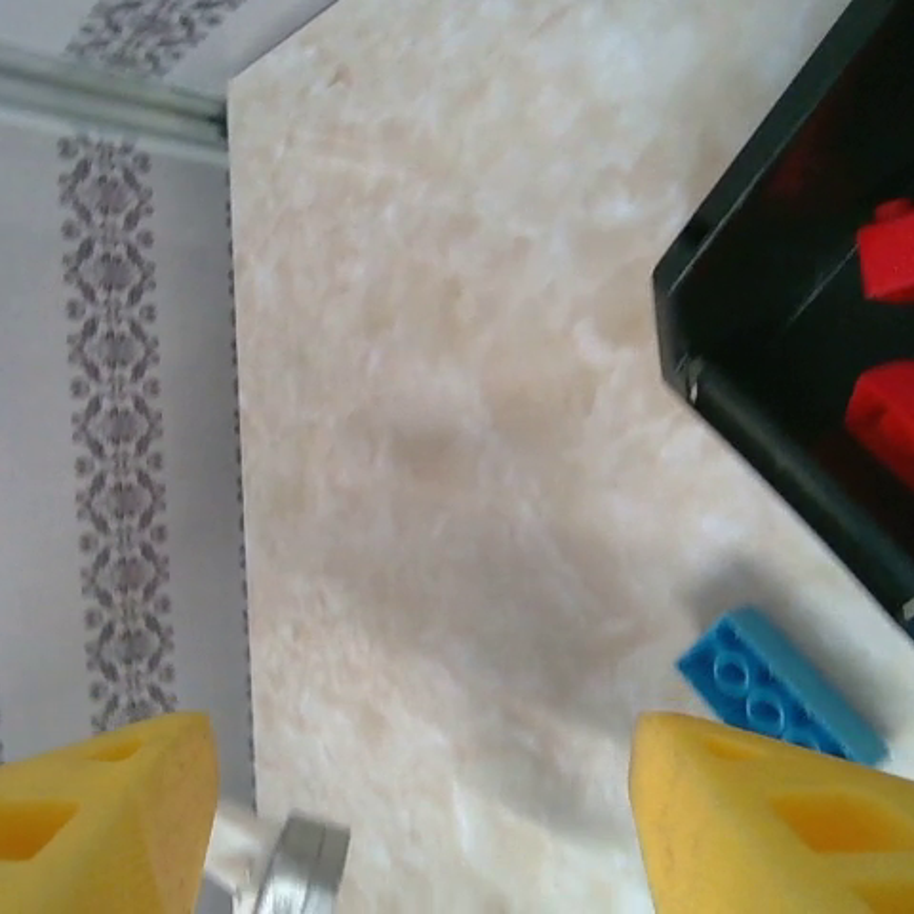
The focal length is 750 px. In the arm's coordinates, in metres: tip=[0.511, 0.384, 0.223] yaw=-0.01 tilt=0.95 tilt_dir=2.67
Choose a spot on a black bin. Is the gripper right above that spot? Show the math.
Black bin: at (762, 429)
Spot straight below the gripper: (907, 566)
Gap right in the picture ≈ -0.040 m
Gap up in the picture ≈ 0.036 m
Picture right, in the arm's axes = (cos(yaw), sin(yaw)) = (cos(-0.01), sin(-0.01)) = (1.000, -0.010)
Picture up, in the arm's axes = (-sin(yaw), cos(yaw)) = (0.010, 1.000)
Move = gap right * picture right + gap up * picture up = -0.040 * (1.000, -0.010) + 0.036 * (0.010, 1.000) = (-0.040, 0.036) m
Target = tip + move = (0.511, 0.384) + (-0.040, 0.036) = (0.471, 0.420) m
Length of the move = sqrt((-0.040)^2 + 0.036^2) = 0.054 m
Lined up (within 0.02 m)? 0.054 >= 0.02, so no
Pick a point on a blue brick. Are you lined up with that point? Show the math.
Blue brick: at (781, 688)
Spot straight below the gripper: (907, 566)
Gap right in the picture ≈ -0.043 m
Gap up in the picture ≈ -0.053 m
Picture right, in the arm's axes = (cos(yaw), sin(yaw)) = (cos(-0.01), sin(-0.01)) = (1.000, -0.010)
Picture up, in the arm's axes = (-sin(yaw), cos(yaw)) = (0.010, 1.000)
Move = gap right * picture right + gap up * picture up = -0.043 * (1.000, -0.010) + (-0.053) * (0.010, 1.000) = (-0.044, -0.053) m
Target = tip + move = (0.511, 0.384) + (-0.044, -0.053) = (0.467, 0.331) m
Length of the move = sqrt((-0.044)^2 + (-0.053)^2) = 0.069 m
Lined up (within 0.02 m)? 0.069 >= 0.02, so no
